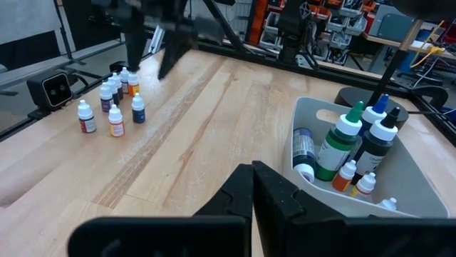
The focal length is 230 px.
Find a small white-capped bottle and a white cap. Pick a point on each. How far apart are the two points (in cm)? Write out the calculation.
Small white-capped bottle: at (84, 111), depth ≈ 31.3 cm
White cap: at (308, 170), depth ≈ 28.9 cm
Offset across the image ≈ 30.8 cm
Depth offset = 31.3 − 28.9 = 2.4 cm
Straight-line distance = √(offset across the image² + depth offset²) = √(30.8² + 2.4²) = 30.9 cm
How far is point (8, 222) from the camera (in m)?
0.22
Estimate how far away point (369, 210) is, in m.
0.20
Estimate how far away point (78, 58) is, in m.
2.32
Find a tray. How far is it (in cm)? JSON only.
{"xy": [402, 183], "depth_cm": 26.7}
